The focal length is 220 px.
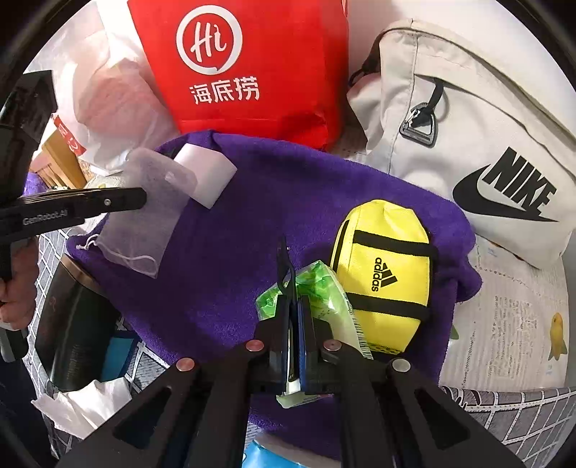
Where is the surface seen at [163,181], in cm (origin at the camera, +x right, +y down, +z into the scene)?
(-11.1, -5.4, 16.1)

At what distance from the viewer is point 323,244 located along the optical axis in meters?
0.179

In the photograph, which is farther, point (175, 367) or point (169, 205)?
point (169, 205)

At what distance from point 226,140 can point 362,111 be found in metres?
0.155

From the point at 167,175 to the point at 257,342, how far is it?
157mm

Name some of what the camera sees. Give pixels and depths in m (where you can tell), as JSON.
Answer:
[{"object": "grey Nike bag", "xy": [468, 137], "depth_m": 0.120}, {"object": "black box", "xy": [72, 324]}, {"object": "pouch", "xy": [151, 216], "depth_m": 0.168}, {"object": "green packet", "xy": [320, 288], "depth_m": 0.123}]

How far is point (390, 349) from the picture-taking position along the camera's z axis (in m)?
0.113

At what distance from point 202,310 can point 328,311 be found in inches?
4.01

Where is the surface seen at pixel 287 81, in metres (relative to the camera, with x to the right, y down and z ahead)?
(-0.005, -0.150, 0.162)

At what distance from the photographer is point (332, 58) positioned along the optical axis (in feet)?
0.486

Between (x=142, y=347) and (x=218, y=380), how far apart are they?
14.6cm

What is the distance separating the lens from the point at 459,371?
11.7 cm

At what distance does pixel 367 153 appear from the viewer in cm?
22.6

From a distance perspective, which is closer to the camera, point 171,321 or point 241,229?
point 171,321

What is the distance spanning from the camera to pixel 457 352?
0.411 feet

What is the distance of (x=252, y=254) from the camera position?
18.1cm

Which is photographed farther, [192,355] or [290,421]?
[192,355]

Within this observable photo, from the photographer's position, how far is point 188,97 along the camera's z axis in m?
0.205
